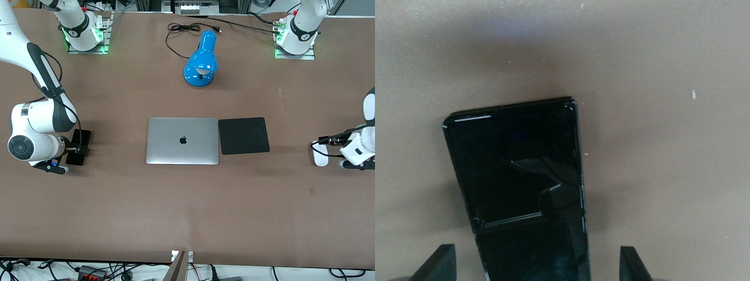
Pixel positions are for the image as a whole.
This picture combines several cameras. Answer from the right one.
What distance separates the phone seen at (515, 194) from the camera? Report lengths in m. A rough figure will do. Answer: approx. 0.16 metres
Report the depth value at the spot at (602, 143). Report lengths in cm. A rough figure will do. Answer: approx. 17 centimetres
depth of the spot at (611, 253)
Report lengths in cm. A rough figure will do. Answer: approx. 21 centimetres
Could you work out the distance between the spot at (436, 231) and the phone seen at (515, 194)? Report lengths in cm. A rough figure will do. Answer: approx. 6 centimetres
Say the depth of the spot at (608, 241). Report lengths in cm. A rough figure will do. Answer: approx. 20 centimetres
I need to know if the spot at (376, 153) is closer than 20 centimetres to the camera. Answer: yes
